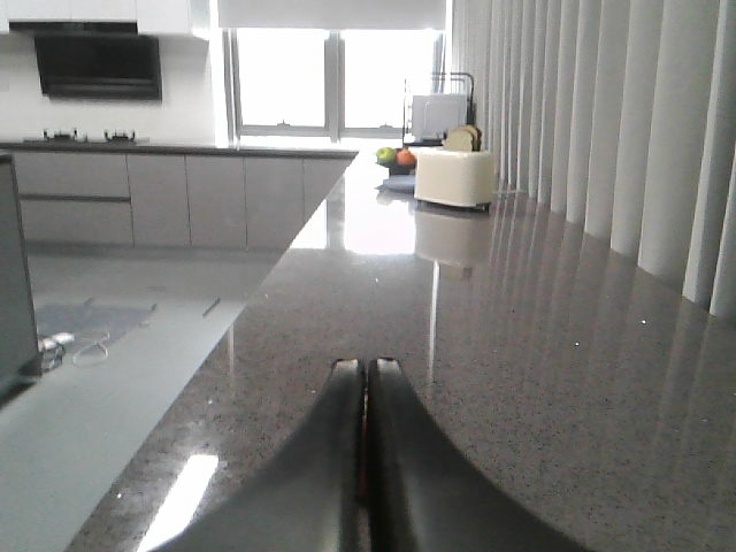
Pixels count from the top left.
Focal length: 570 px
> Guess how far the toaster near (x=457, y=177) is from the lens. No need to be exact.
156cm
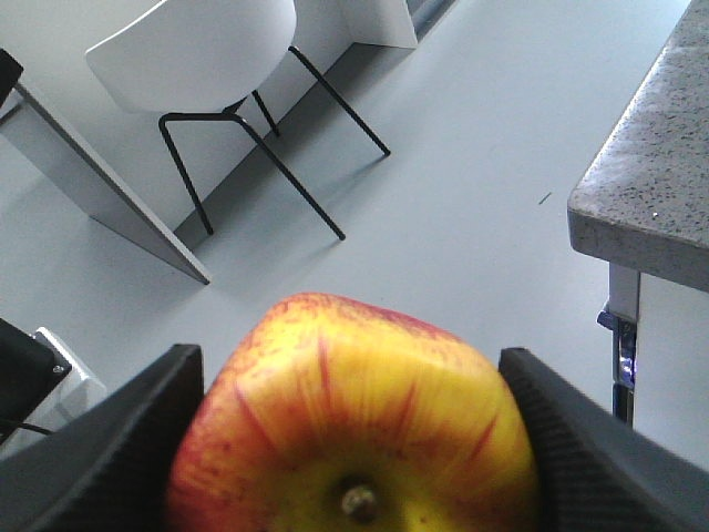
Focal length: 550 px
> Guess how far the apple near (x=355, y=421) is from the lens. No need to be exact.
9cm
